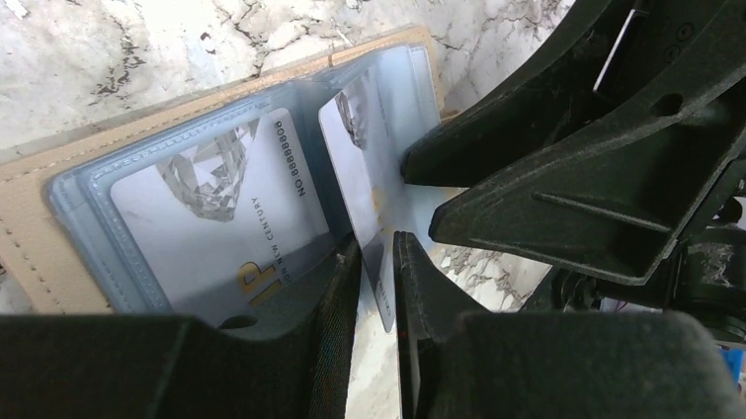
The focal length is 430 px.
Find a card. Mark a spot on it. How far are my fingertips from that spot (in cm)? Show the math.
Where the fingertips would meet: at (377, 240), depth ≈ 14.9 cm
Card: at (217, 207), depth ≈ 11.3 cm
Ahead = object depth - fingertip depth = 11.3 - 14.9 = -3.6 cm
Right of the fingertips ≈ -4.0 cm
Down from the fingertips ≈ -1.3 cm
Total distance = √(ahead² + right² + down²) = √((-3.6)² + (-4.0)² + (-1.3)²) = 5.5 cm
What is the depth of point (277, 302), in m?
0.085
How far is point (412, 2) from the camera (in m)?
0.185
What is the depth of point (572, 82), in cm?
18.0
